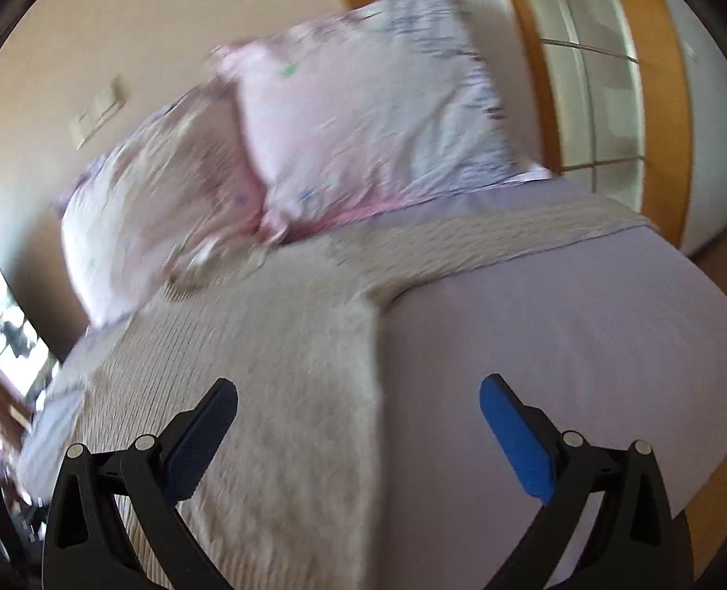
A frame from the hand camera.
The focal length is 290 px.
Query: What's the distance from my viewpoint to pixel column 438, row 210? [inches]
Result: 16.6 inches.
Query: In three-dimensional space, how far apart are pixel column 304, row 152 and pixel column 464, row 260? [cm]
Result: 26.0 centimeters.
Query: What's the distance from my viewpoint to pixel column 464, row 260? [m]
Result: 0.305 meters.
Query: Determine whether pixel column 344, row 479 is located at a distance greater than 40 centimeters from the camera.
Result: No.
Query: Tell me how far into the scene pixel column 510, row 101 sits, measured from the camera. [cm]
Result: 43.3 centimeters.
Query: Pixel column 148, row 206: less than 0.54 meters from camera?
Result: Yes.
